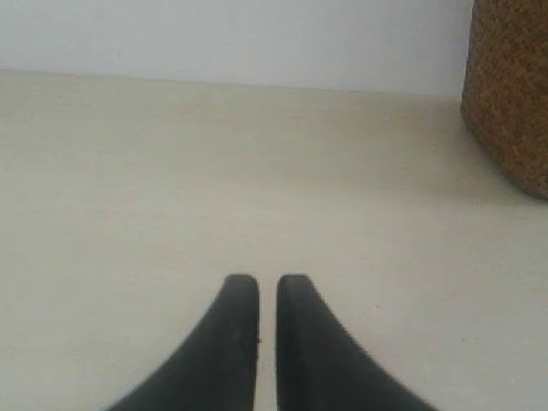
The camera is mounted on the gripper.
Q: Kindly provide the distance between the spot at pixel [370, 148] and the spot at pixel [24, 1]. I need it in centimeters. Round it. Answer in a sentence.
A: Measured in 3D, the distance from the spot at pixel [370, 148] to the spot at pixel [24, 1] is 38 cm.
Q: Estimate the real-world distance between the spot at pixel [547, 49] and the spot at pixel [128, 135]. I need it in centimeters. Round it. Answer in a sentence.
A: The Euclidean distance from the spot at pixel [547, 49] to the spot at pixel [128, 135] measures 36 cm.
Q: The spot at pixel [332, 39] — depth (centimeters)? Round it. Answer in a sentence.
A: The spot at pixel [332, 39] sits 64 cm from the camera.
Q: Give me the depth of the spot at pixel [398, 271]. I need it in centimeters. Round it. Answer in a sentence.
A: Measured from the camera, the spot at pixel [398, 271] is 43 cm away.
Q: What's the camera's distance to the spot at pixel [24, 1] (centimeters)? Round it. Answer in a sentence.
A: The spot at pixel [24, 1] sits 63 cm from the camera.
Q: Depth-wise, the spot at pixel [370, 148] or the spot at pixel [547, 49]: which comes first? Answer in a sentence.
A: Of the spot at pixel [370, 148] and the spot at pixel [547, 49], the shallower in depth is the spot at pixel [547, 49].
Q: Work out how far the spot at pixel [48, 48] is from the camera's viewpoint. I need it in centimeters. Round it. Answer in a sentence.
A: Looking through the camera, the spot at pixel [48, 48] is about 66 cm away.
